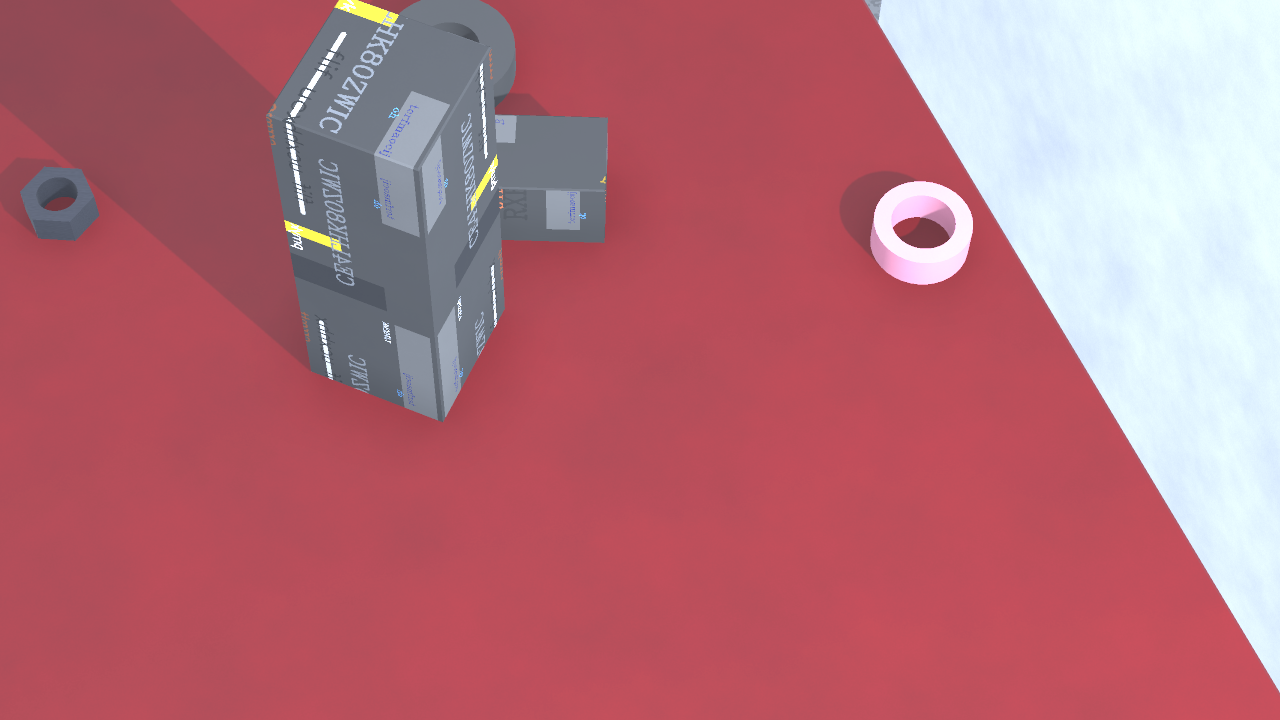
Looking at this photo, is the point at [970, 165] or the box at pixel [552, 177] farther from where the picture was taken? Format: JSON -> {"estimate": "point at [970, 165]"}
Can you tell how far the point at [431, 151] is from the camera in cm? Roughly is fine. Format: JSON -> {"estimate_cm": 105}
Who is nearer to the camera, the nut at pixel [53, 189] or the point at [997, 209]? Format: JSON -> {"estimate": "nut at pixel [53, 189]"}
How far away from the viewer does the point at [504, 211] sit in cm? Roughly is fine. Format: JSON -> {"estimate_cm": 125}
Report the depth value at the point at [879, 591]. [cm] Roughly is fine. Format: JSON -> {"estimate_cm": 118}
